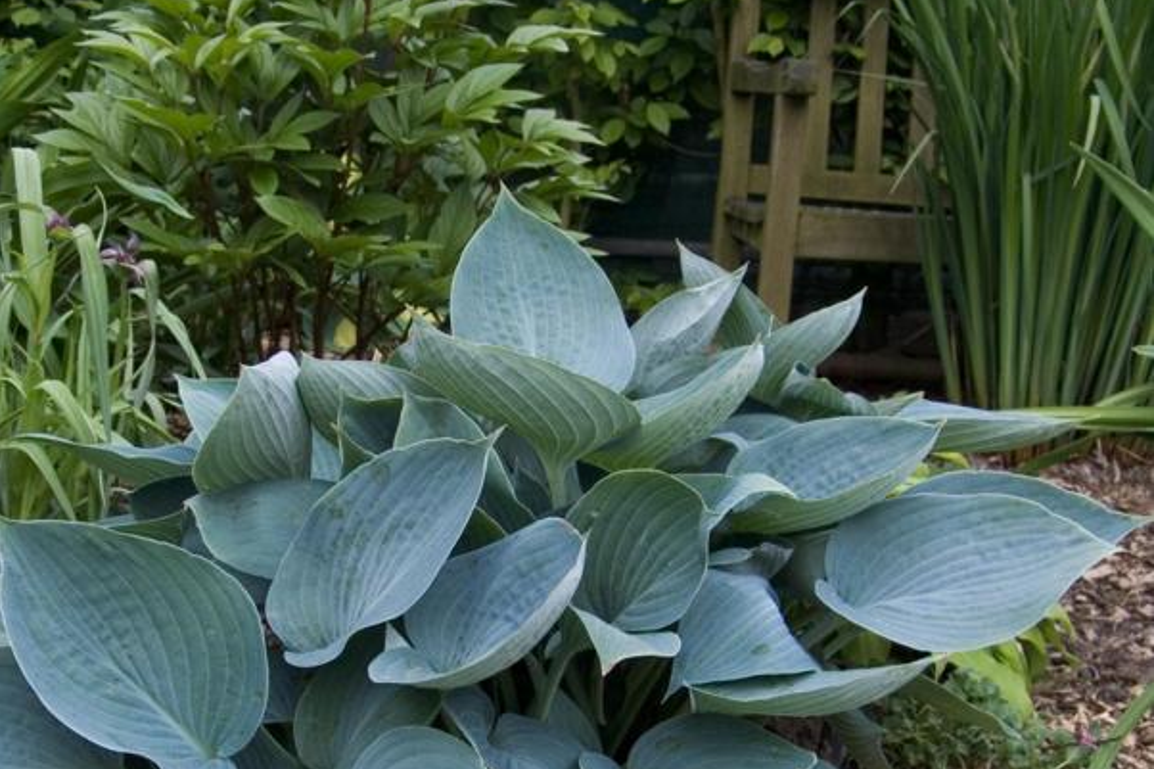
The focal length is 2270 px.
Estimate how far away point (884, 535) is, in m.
1.821
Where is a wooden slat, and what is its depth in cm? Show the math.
Location: (783, 206)
Endpoints: (775, 313), (792, 98)
Apparent size = sqrt((792 - 775)^2 + (313 - 98)^2) = 216 px
Actual size ≈ 34.1 cm
Depth = focal length * actual size / apparent size = 2270 * 34.1 / 216 = 358.4 cm
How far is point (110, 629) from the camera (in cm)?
165.2
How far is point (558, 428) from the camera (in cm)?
174.2
